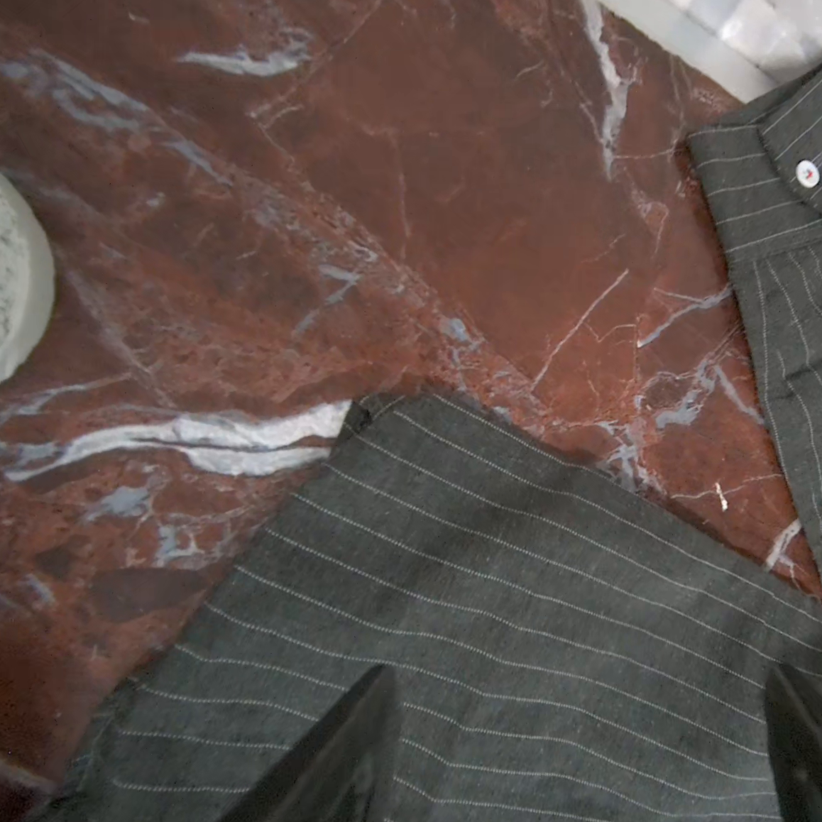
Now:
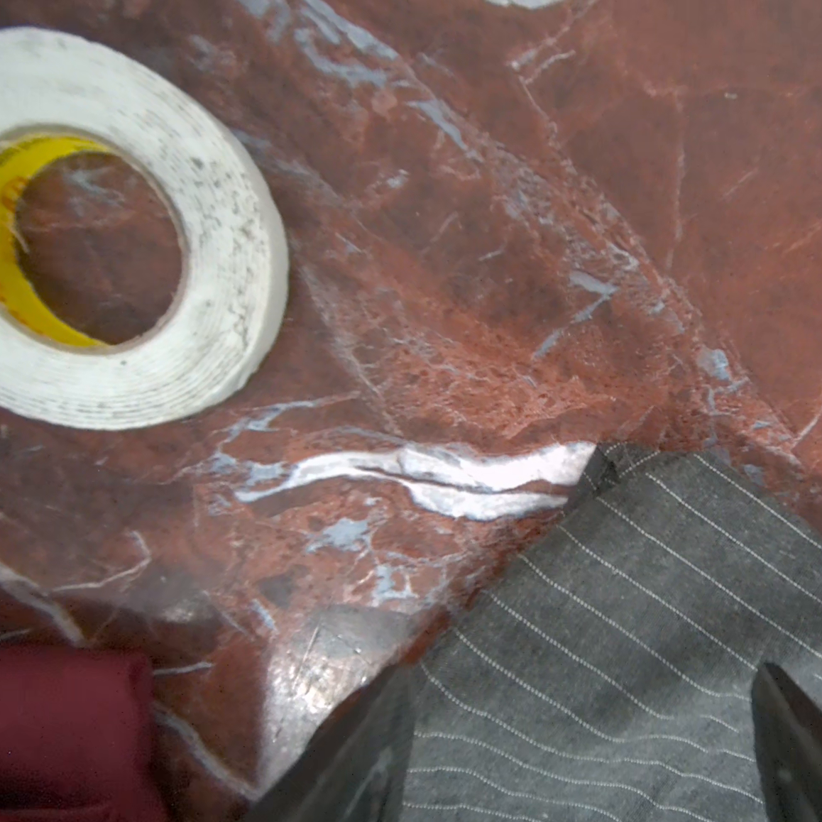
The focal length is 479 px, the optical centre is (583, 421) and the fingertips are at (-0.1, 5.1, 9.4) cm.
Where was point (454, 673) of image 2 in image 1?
[235, 600]
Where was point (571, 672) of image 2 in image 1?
[346, 580]
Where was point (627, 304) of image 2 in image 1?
[372, 287]
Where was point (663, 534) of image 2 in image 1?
[414, 458]
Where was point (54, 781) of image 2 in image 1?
out of view
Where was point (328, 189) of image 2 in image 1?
[90, 210]
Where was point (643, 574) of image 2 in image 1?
[401, 491]
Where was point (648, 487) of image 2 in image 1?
[396, 422]
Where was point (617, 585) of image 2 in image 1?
[381, 503]
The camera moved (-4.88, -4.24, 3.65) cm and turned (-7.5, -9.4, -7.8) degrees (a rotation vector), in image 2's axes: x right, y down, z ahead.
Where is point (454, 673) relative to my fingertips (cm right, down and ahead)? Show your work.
Same point in image 1: (235, 600)
Lens distortion: small
Corrected for the turn = (235, 600) rotated by (7.5, 9.4, 7.8) degrees = (338, 481)
Shift in y = 481 - 673 = -192 px
Pixels from centre = 481 - 421 = 60 px
Depth = (focal length * move down - pixels from centre * move ahead) / shift = (479 * (-4.24) - 60 * 3.65) / (-192) = (-2030.96 - 219) / (-192) = -2249.96 / (-192) = 11.7 cm
Right of the camera ≈ -3.1 cm
Down from the camera ≈ 5.8 cm
Offset = (right, down, depth) - fingertips = (-3.1, 5.8, 11.7) - (-0.1, 5.1, 9.4) = (-3.0, 0.7, 2.3) cm
Is that point where the fingertips would close? no
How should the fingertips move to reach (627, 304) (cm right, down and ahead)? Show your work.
Same point in image 1: (372, 287)
Lens distortion: small
Corrected for the turn = (372, 287) rotated by (7.5, 9.4, 7.8) degrees = (476, 203)
Shift in x = 476 - 627 = -151 px
Pixels from centre = 476 - 583 = -107 px
Depth = (focal length * move right - pixels from centre * move ahead) / shift = (479 * (-4.88) - (-107) * 3.65) / (-151) = (-2337.52 - (-390.55)) / (-151) = -1946.97 / (-151) = 12.9 cm
Right of the camera ≈ 1.2 cm
Down from the camera ≈ -2.9 cm
Offset = (right, down, depth) - fingertips = (1.2, -2.9, 12.9) - (-0.1, 5.1, 9.4) = (1.3, -8.0, 3.5) cm
Is that point where the fingertips would close? no
